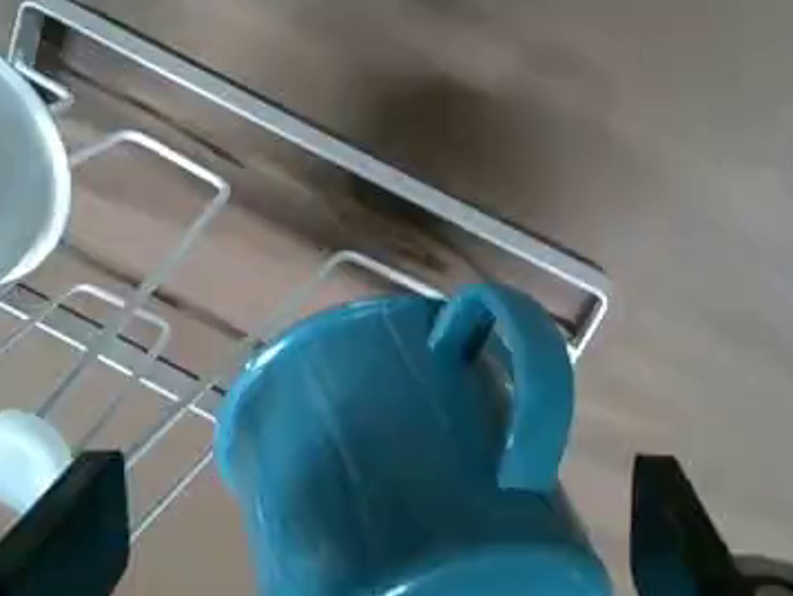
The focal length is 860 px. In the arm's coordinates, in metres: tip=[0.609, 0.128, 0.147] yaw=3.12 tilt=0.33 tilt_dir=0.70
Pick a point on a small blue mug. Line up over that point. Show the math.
Small blue mug: pixel (430, 588)
Going straight down, the gripper lands at: (392, 450)
Error right in the image ≈ 0.012 m
Error up in the image ≈ -0.011 m
Image right, in the arm's axes = (cos(yaw), sin(yaw)) = (cos(3.12), sin(3.12)) = (-1.000, 0.022)
Image up, in the arm's axes = (-sin(yaw), cos(yaw)) = (-0.022, -1.000)
Move = error right × image right + error up × image up = 0.012 × (-1.000, 0.022) + (-0.011) × (-0.022, -1.000) = (-0.012, 0.011) m
Goal = tip + move = (0.609, 0.128) + (-0.012, 0.011) = (0.597, 0.139) m
Distance to move = √((-0.012)² + 0.011²) = 0.016 m
Lined up before the move (within 0.02 m)? 0.016 < 0.02, so yes
